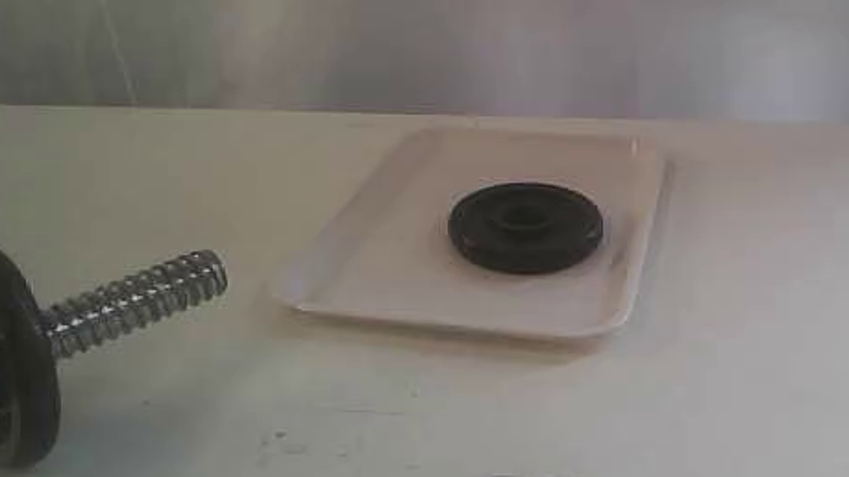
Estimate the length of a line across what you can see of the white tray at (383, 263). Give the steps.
Physical size ≈ 19.7 cm
Edge pixels: (340, 212), (645, 245)
Size in pixels = sqrt((645 - 340)^2 + (245 - 212)^2) = 307 px
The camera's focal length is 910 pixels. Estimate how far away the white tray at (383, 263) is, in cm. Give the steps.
Depth = focal length * physical size / size in pixels = 910 * 19.7 / 307 = 58.4 cm
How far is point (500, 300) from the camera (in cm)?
50.0
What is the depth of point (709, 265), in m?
0.528
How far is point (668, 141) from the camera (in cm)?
68.3
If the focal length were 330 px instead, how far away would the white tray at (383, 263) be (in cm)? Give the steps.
Depth = focal length * physical size / size in pixels = 330 * 19.7 / 307 = 21.2 cm
